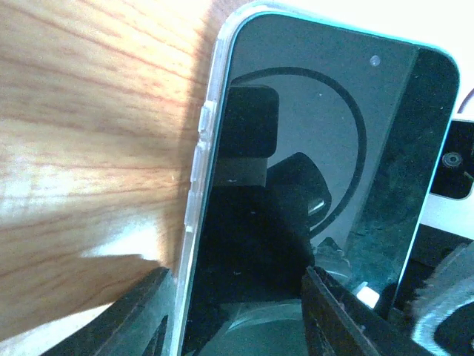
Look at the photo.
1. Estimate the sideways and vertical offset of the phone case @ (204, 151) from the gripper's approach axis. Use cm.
Move 1.1 centimeters left and 4.0 centimeters up.
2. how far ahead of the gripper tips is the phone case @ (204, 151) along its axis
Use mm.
Approximately 18 millimeters.
